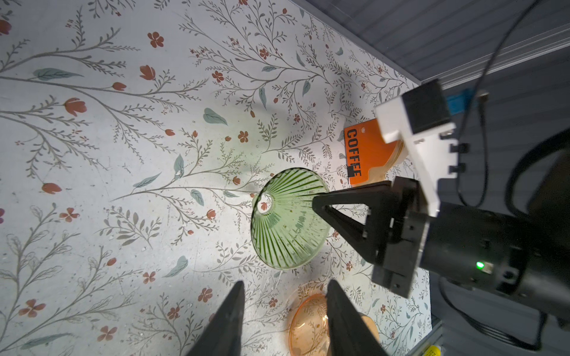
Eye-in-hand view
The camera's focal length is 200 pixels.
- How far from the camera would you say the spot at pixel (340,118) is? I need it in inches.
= 16.3
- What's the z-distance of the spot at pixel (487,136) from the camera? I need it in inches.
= 22.5
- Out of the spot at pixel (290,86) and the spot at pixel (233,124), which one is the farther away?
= spot at pixel (290,86)
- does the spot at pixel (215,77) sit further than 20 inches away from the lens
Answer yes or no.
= no
